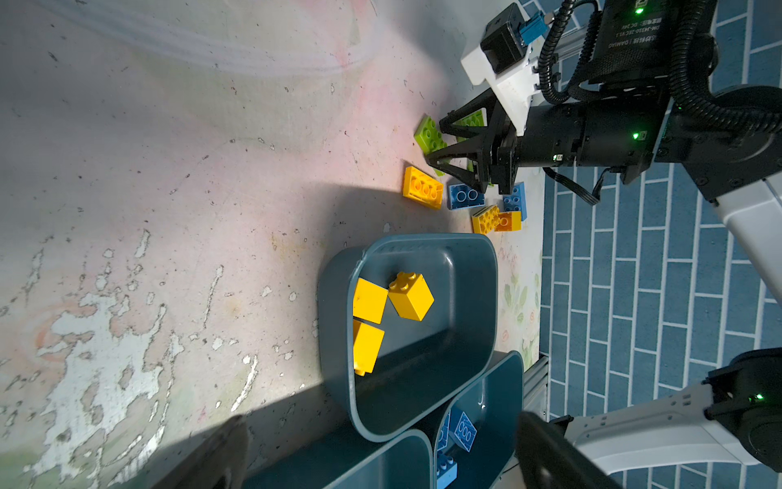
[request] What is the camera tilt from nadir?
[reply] About 45 degrees.
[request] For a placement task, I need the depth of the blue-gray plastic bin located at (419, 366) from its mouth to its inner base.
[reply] About 0.064 m.
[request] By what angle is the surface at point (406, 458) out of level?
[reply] About 78 degrees.
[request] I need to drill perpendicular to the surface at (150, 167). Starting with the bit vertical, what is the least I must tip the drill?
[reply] About 0 degrees.
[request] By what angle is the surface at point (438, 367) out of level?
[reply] About 82 degrees.
